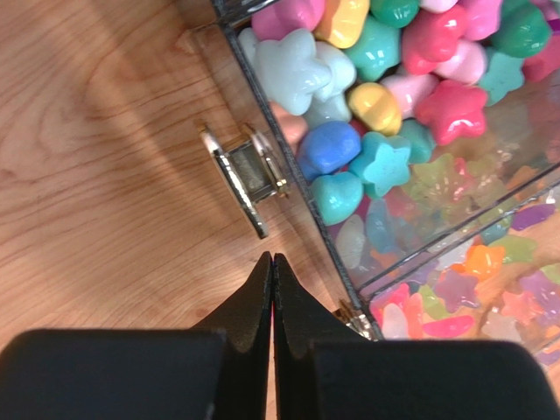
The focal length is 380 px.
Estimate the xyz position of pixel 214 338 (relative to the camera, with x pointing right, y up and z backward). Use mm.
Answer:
(-6, -11, -33)

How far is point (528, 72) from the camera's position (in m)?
0.158

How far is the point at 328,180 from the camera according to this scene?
0.415 ft

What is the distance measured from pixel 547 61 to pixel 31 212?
20.8 cm

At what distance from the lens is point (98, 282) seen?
0.150 m

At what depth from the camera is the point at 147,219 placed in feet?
0.481

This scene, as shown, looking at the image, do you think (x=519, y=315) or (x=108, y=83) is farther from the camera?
(x=519, y=315)

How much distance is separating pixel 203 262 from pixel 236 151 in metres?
0.070

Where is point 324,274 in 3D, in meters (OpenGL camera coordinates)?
(0.018, -0.027, -0.157)

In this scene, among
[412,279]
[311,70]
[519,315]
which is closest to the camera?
[311,70]

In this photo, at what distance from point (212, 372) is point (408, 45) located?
0.445ft

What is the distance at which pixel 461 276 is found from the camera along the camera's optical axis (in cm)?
17.9

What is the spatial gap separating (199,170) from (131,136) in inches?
1.05

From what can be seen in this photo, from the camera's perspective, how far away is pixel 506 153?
0.166 m

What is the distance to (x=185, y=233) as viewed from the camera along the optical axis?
153mm

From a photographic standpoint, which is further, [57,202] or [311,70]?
[57,202]

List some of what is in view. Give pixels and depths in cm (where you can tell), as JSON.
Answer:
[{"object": "small metal fitting", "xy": [242, 171], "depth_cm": 10.8}, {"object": "clear box", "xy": [297, 175]}, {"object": "desk", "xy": [28, 131], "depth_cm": 12.3}]

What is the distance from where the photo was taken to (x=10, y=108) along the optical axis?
0.119 meters
